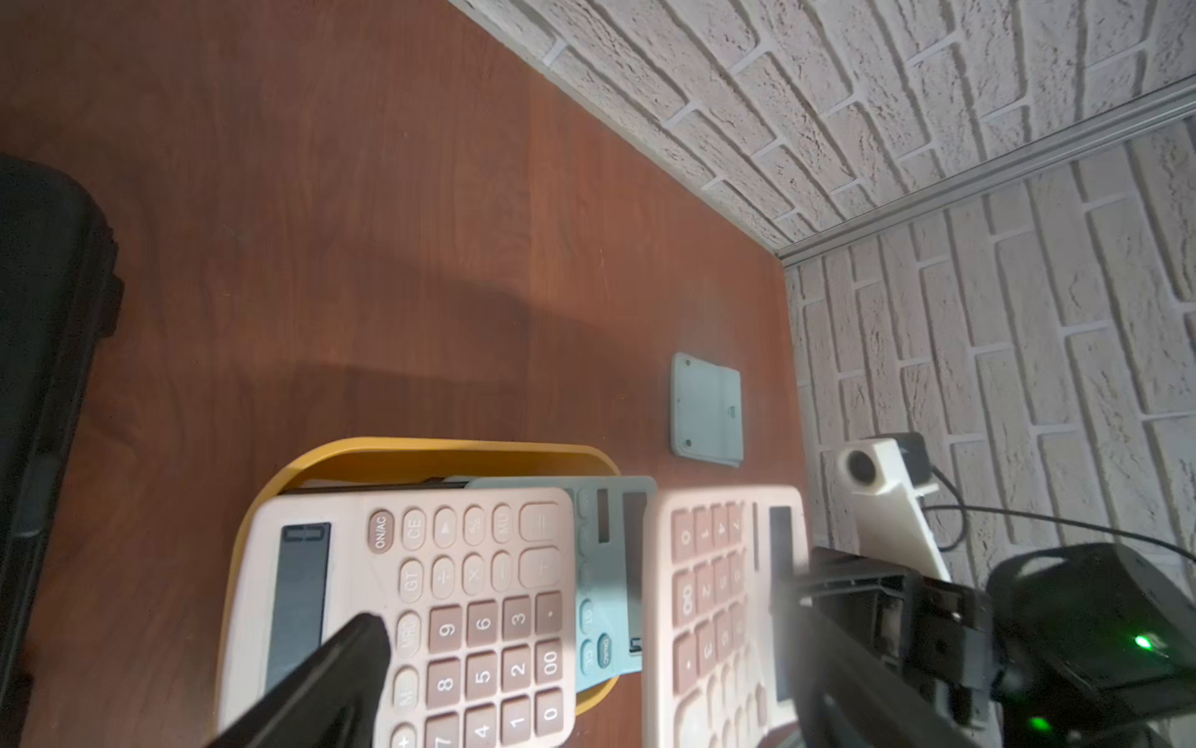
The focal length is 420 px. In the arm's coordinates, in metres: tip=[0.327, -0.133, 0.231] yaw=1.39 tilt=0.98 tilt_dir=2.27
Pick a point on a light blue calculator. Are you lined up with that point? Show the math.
Light blue calculator: pixel (612, 500)
Going straight down, the gripper lands at: (396, 560)
Error right in the picture ≈ 0.145 m
Error up in the picture ≈ 0.020 m
Picture right, in the arm's axes = (cos(yaw), sin(yaw)) = (cos(1.39), sin(1.39)) = (0.180, 0.984)
Picture up, in the arm's axes = (-sin(yaw), cos(yaw)) = (-0.984, 0.180)
Move = error right × picture right + error up × picture up = 0.145 × (0.180, 0.984) + 0.020 × (-0.984, 0.180) = (0.006, 0.146) m
New position = tip + move = (0.327, -0.133) + (0.006, 0.146) = (0.333, 0.013) m
Distance to move = √(0.006² + 0.146²) = 0.146 m
Lined up (within 0.02 m)? 0.146 ≥ 0.02, so no
